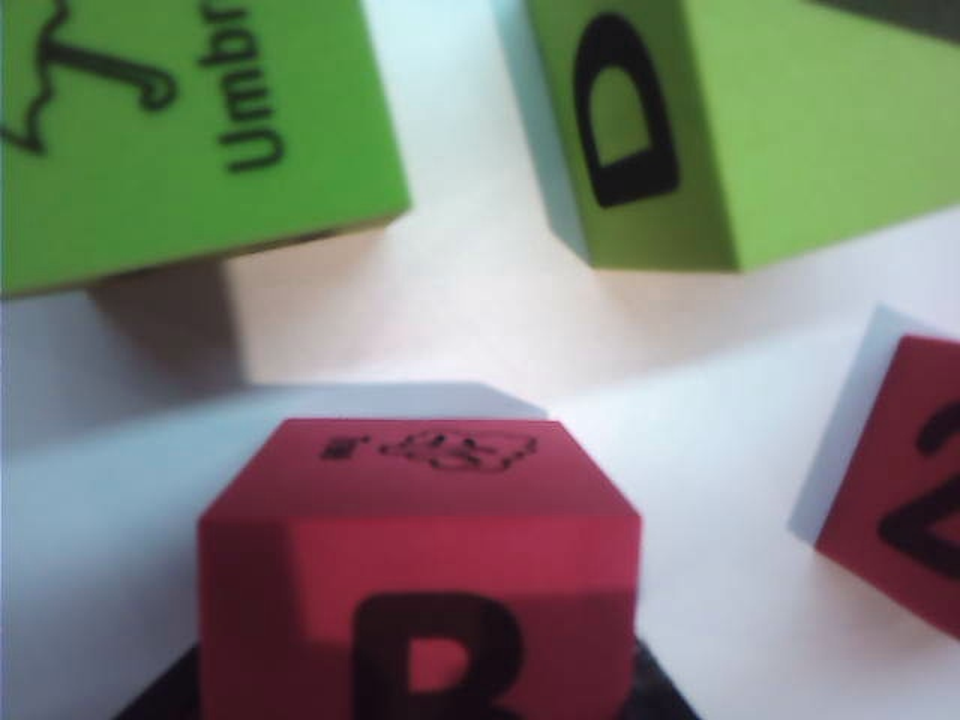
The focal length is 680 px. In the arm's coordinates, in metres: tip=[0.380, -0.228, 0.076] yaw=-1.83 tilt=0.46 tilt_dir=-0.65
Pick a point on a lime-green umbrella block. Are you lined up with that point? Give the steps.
Lime-green umbrella block: at (177, 128)
Spot straight below the gripper: (426, 634)
Error right in the image ≈ -0.028 m
Error up in the image ≈ 0.062 m
Image right, in the arm's axes = (cos(yaw), sin(yaw)) = (cos(-1.83), sin(-1.83)) = (-0.256, -0.967)
Image up, in the arm's axes = (-sin(yaw), cos(yaw)) = (0.967, -0.256)
Move = error right · image right + error up · image up = -0.028 · (-0.256, -0.967) + 0.062 · (0.967, -0.256) = (0.067, 0.011) m
Goal = tip + move = (0.380, -0.228) + (0.067, 0.011) = (0.447, -0.217) m
Length of the move = √(0.067² + 0.011²) = 0.068 m
Lined up (within 0.02 m)? 0.068 ≥ 0.02, so no
